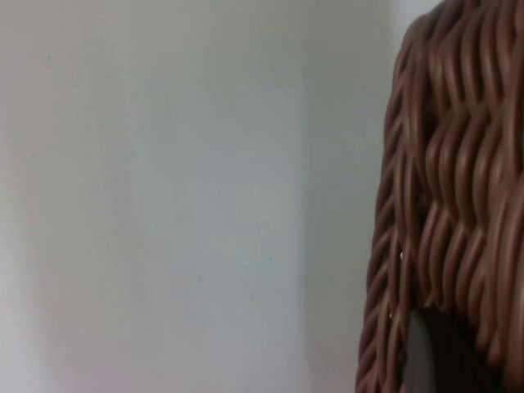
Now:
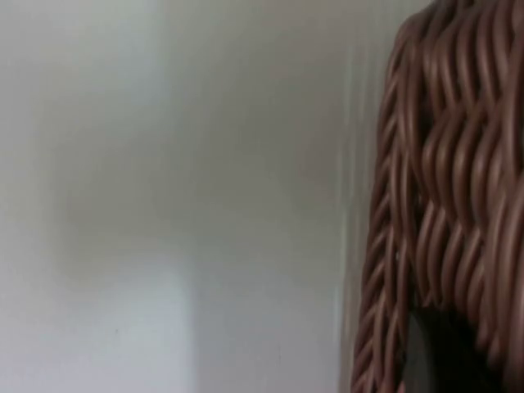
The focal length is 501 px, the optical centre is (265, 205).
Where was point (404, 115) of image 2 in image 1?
moved
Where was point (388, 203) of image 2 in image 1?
moved
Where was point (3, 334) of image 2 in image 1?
out of view
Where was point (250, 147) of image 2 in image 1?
out of view
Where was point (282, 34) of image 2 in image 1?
out of view
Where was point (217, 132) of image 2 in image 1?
out of view
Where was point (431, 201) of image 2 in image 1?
moved
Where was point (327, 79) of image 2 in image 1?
out of view
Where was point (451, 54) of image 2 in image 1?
moved
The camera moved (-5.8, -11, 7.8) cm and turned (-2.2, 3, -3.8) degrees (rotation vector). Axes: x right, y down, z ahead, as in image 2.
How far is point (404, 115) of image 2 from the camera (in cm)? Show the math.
Same point in image 1: it moved, so can't triangulate
Estimated depth: about 12.2 cm
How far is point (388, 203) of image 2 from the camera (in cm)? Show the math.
Same point in image 1: it moved, so can't triangulate
Estimated depth: about 13.3 cm
